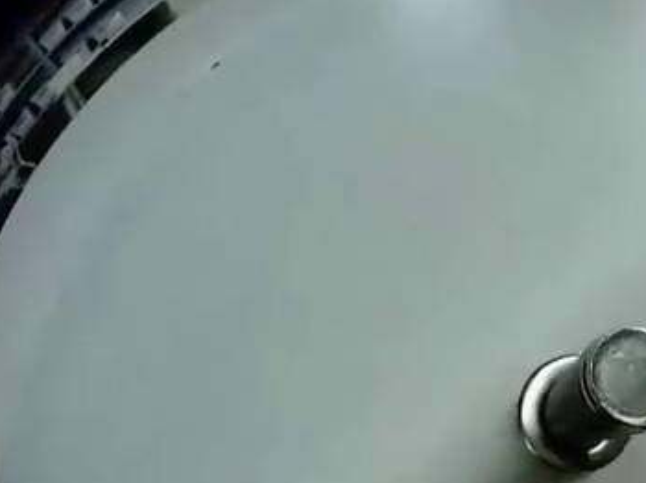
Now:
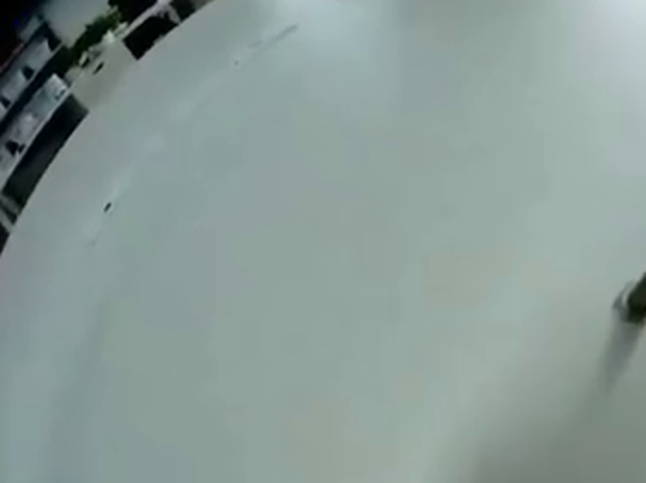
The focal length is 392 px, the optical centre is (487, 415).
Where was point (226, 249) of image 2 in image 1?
[344, 100]
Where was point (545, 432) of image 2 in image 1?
[639, 291]
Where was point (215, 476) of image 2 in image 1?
[274, 279]
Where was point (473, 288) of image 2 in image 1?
[586, 165]
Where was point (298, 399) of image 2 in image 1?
[395, 215]
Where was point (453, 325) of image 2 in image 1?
[564, 186]
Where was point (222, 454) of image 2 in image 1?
[290, 258]
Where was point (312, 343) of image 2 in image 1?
[422, 174]
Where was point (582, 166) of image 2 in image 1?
out of view
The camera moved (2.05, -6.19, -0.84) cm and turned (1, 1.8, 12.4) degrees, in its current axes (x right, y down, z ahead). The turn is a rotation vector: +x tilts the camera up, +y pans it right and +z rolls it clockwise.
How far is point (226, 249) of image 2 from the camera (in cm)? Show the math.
Same point in image 1: (344, 100)
Lens distortion: too large to triangulate
Estimated depth ≈ 16.2 cm
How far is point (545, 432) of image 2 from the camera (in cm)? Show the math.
Same point in image 1: (639, 291)
Lens distortion: too large to triangulate
Estimated depth ≈ 14.7 cm
